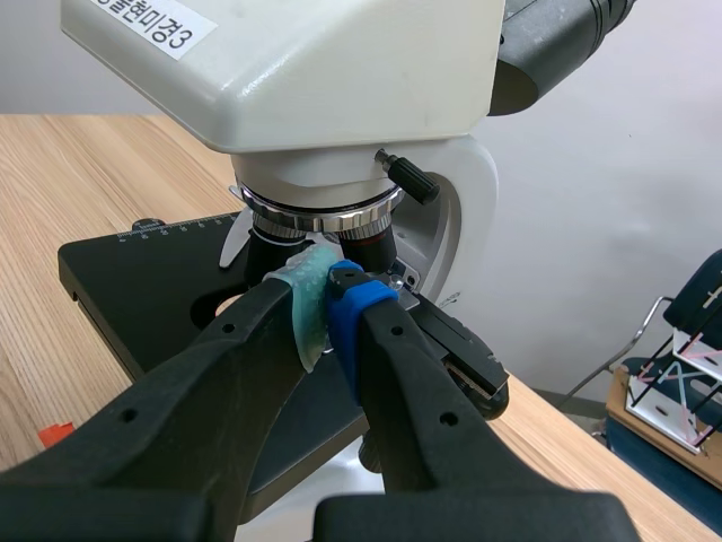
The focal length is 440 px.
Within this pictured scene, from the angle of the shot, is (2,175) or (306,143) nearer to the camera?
(306,143)

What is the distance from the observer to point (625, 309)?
4.145 feet

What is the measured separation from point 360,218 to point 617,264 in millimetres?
1284

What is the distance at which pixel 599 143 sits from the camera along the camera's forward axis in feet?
3.702

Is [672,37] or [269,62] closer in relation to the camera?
[269,62]

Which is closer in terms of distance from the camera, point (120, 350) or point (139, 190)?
point (120, 350)

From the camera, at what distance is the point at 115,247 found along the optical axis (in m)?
0.194

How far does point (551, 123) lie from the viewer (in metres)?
1.154

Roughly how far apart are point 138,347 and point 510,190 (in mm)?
1250

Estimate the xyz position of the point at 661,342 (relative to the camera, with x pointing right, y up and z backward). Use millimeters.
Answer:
(814, -205, -1211)

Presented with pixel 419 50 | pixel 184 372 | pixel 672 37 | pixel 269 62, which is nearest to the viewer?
pixel 184 372

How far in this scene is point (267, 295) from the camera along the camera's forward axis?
4.01 inches

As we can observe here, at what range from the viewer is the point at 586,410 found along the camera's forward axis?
1402 mm

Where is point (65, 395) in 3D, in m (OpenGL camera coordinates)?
(-0.226, -0.095, -0.326)

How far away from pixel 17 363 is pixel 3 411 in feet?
0.146

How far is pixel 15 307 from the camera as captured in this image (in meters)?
0.375

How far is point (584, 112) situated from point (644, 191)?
259 millimetres

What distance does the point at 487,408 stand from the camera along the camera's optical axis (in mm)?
264

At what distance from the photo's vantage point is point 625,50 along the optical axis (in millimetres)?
1016

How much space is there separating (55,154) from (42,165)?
0.133 feet

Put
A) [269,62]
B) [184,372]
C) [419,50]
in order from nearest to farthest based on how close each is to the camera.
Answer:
[184,372] → [269,62] → [419,50]

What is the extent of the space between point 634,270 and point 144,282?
132.8 centimetres

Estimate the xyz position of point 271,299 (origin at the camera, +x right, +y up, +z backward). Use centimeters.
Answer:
(-2.2, -0.7, -10.0)
